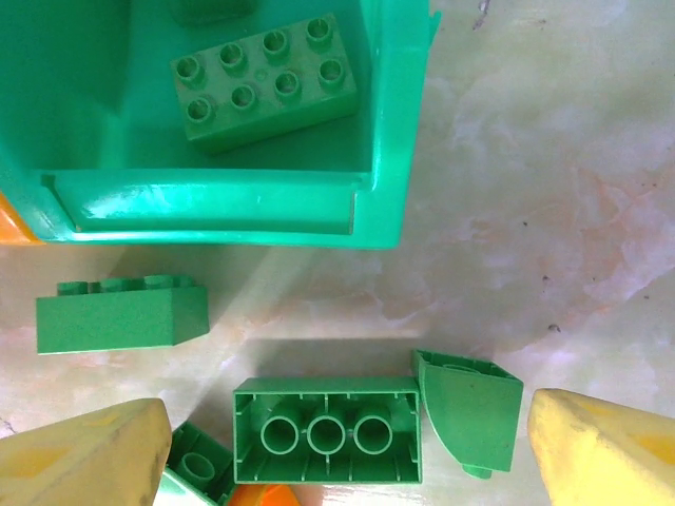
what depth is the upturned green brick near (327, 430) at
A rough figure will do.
Approx. 15 centimetres.
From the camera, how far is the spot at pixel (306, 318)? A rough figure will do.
Approx. 16 centimetres.
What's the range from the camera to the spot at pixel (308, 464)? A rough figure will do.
Approx. 14 centimetres.
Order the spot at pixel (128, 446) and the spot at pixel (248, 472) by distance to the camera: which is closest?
The spot at pixel (128, 446).
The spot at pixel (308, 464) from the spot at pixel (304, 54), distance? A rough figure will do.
Approx. 15 centimetres.
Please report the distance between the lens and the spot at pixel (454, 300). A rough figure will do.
Approx. 16 centimetres.
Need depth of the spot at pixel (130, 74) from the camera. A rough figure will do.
Approx. 17 centimetres.
